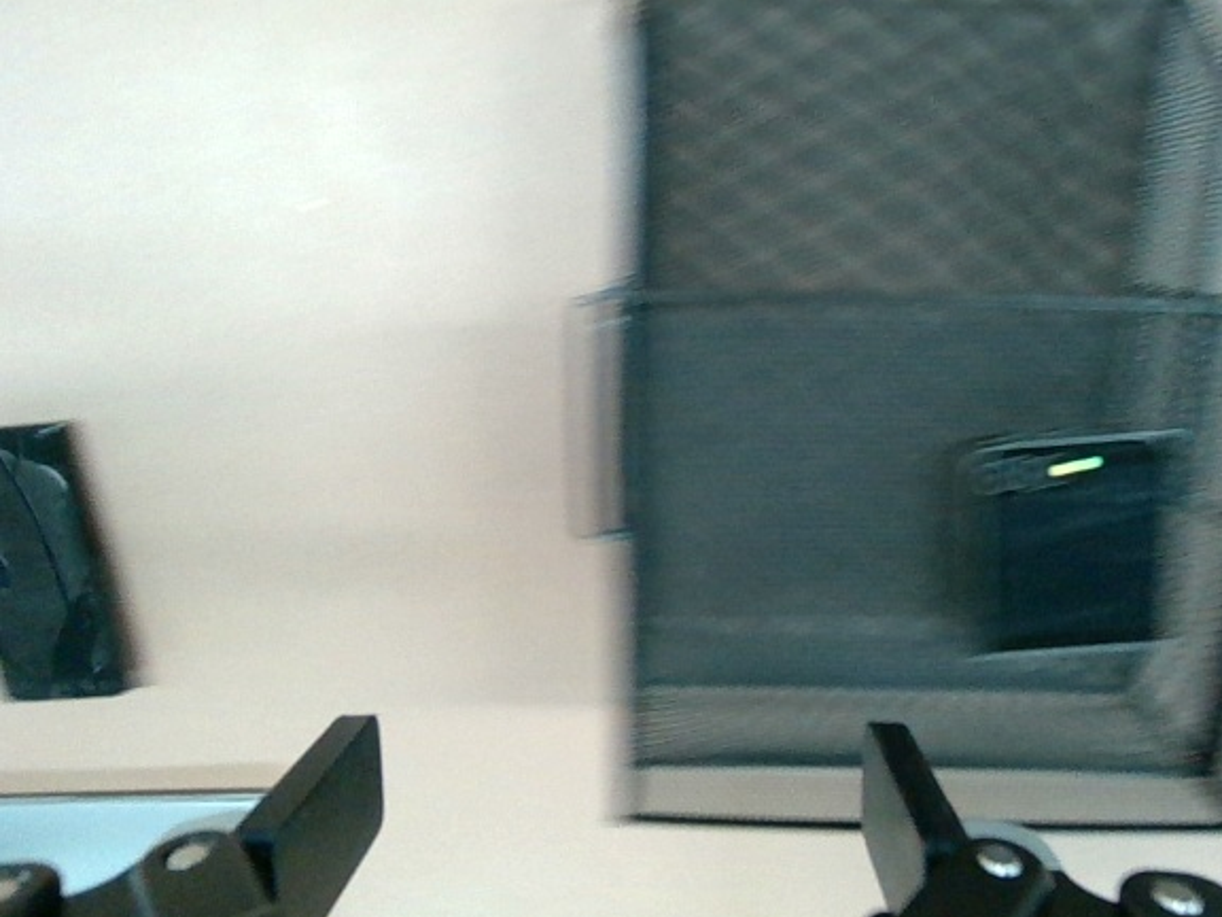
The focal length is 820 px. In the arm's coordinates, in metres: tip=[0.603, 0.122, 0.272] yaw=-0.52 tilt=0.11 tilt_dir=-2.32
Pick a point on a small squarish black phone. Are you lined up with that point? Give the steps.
Small squarish black phone: at (1063, 548)
Spot straight below the gripper: (670, 445)
Gap right in the image ≈ 0.144 m
Gap up in the image ≈ -0.008 m
Image right, in the arm's axes = (cos(yaw), sin(yaw)) = (cos(-0.52), sin(-0.52)) = (0.868, -0.497)
Image up, in the arm's axes = (-sin(yaw), cos(yaw)) = (0.497, 0.868)
Move = gap right × image right + gap up × image up = 0.144 × (0.868, -0.497) + (-0.008) × (0.497, 0.868) = (0.121, -0.079) m
Target = tip + move = (0.603, 0.122) + (0.121, -0.079) = (0.724, 0.043) m
Distance to move = √(0.121² + (-0.079)²) = 0.145 m
Lined up (within 0.02 m)? 0.145 ≥ 0.02, so no
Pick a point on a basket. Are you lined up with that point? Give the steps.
Basket: at (936, 206)
Spot straight below the gripper: (670, 445)
Gap right in the image ≈ 0.131 m
Gap up in the image ≈ 0.118 m
Image right, in the arm's axes = (cos(yaw), sin(yaw)) = (cos(-0.52), sin(-0.52)) = (0.868, -0.497)
Image up, in the arm's axes = (-sin(yaw), cos(yaw)) = (0.497, 0.868)
Move = gap right × image right + gap up × image up = 0.131 × (0.868, -0.497) + 0.118 × (0.497, 0.868) = (0.172, 0.037) m
Target = tip + move = (0.603, 0.122) + (0.172, 0.037) = (0.775, 0.159) m
Distance to move = √(0.172² + 0.037²) = 0.176 m
Lined up (within 0.02 m)? 0.176 ≥ 0.02, so no
